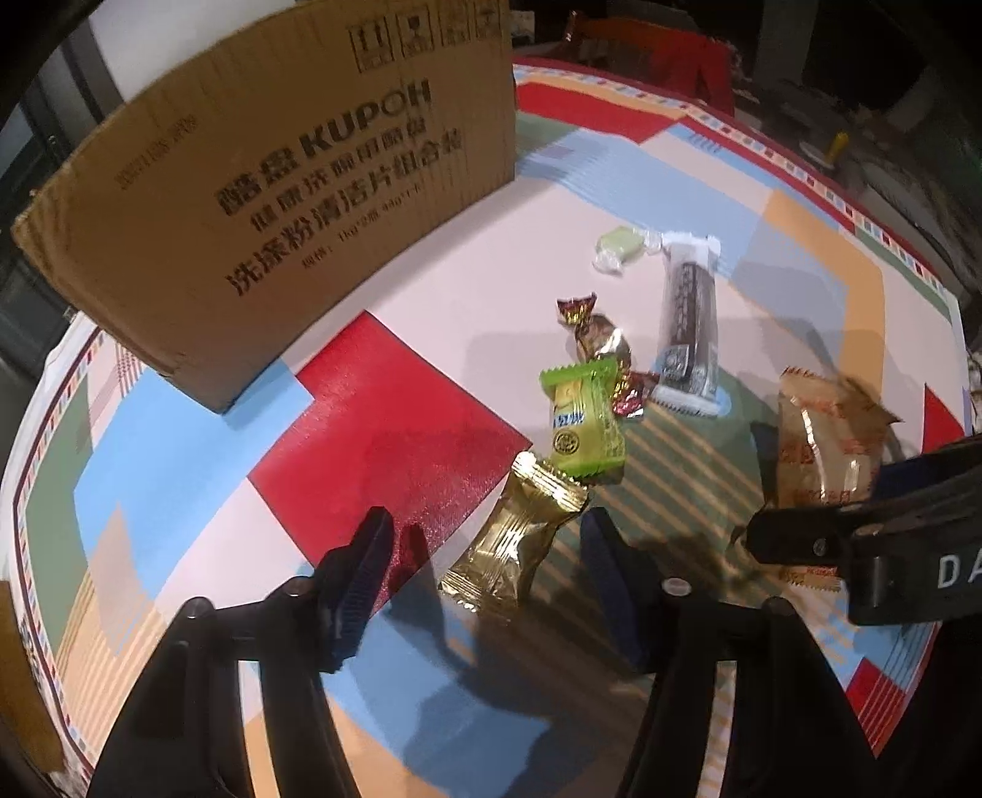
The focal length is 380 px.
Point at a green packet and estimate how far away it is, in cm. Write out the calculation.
Position in the image: (582, 424)
Opposite edges: (551, 425), (618, 419)
Apparent size = √((618 - 551)² + (425 - 419)²) = 67 px
Real size ≈ 2.4 cm
Depth = focal length · real size / apparent size = 380 · 2.4 / 67 = 13.6 cm
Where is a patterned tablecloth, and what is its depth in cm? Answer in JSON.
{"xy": [184, 455], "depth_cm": 15.4}
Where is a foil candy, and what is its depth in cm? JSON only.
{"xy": [604, 344], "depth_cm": 13.6}
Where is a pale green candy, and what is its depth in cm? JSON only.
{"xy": [619, 246], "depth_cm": 16.8}
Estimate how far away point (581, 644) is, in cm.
11.2
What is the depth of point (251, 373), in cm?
16.1
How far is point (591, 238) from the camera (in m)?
0.184
